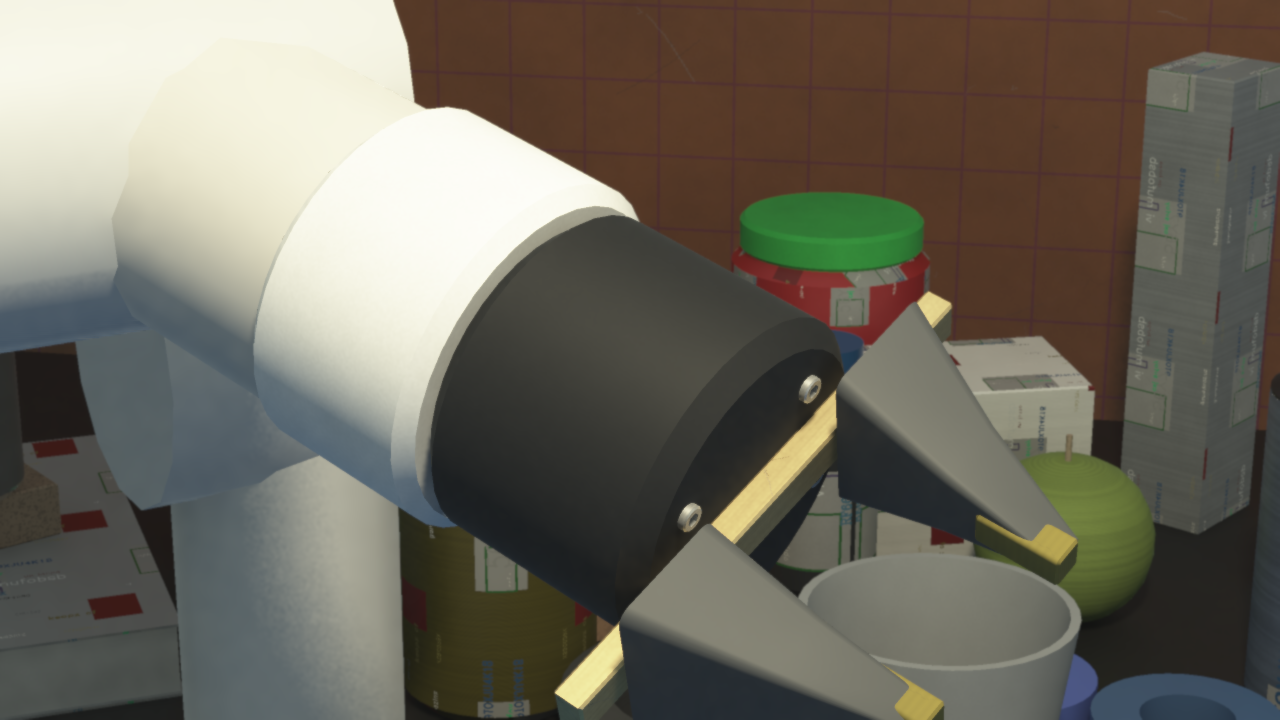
The Euclidean distance from the box near (1201,285) to the surface at (603,10) measures 15 inches.
Seen from the camera, the box near (1201,285) lies at a depth of 39 inches.
The surface at (603,10) is more remote from the camera than the surface at (821,307) by 8 inches.
The surface at (913,281) lies at roughly 41 inches from the camera.
The surface at (1056,326) appears at a camera distance of 49 inches.
The estimated depth of the surface at (1035,124) from the camera is 48 inches.
The surface at (635,95) has a depth from the camera of 49 inches.
